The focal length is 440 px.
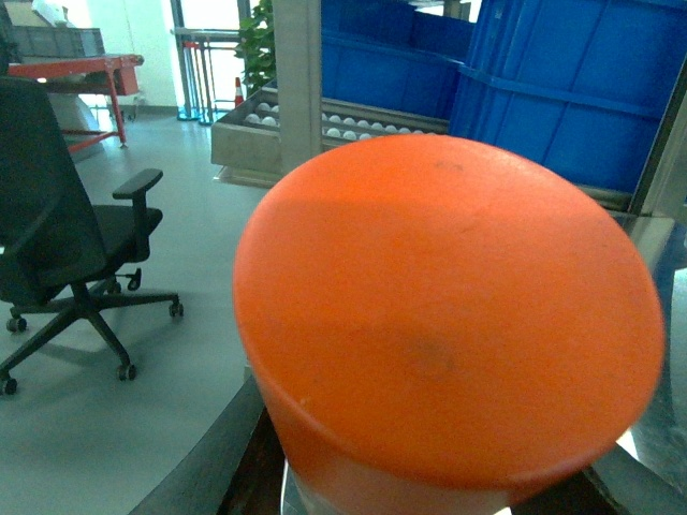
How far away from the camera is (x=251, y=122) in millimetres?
917

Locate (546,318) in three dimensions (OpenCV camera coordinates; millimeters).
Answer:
(27, 7, 59)

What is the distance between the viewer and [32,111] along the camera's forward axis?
40.58 inches

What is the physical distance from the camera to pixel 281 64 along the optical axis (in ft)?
2.068

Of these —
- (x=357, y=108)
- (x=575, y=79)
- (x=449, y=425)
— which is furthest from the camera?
(x=357, y=108)

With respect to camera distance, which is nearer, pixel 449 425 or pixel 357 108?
pixel 449 425

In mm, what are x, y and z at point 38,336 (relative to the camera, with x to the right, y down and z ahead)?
(-1062, 234, 1453)

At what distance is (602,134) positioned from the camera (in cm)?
77.4

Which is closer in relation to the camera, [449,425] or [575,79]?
[449,425]

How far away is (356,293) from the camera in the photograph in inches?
2.39

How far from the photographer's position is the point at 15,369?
4.884ft

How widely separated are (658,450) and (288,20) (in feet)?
2.160

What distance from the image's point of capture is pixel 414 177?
0.073 m

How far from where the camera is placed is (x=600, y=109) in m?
0.752

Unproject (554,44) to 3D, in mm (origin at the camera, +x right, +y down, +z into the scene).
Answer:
(339, -373, 712)

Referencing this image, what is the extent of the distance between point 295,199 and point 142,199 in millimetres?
1517

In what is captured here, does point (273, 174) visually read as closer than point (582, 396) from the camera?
No

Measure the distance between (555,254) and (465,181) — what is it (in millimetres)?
19

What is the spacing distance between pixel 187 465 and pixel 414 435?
3.8 cm

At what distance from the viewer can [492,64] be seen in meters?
0.782

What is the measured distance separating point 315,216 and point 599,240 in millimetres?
44

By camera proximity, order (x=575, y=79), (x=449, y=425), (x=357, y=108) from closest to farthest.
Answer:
1. (x=449, y=425)
2. (x=575, y=79)
3. (x=357, y=108)

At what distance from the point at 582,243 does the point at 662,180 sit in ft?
2.756
